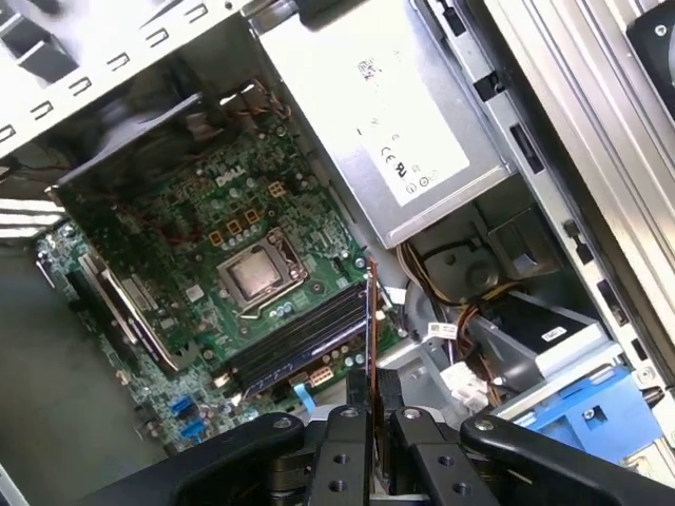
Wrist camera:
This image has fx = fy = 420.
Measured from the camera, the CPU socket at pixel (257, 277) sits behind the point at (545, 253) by 14cm.
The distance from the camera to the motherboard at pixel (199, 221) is 37cm.
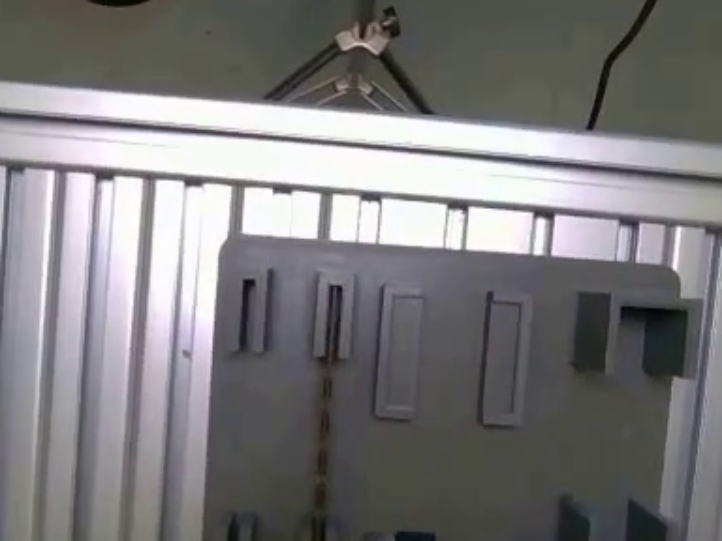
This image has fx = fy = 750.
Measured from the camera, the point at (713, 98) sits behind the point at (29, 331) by 84cm.
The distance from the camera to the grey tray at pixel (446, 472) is 33cm.
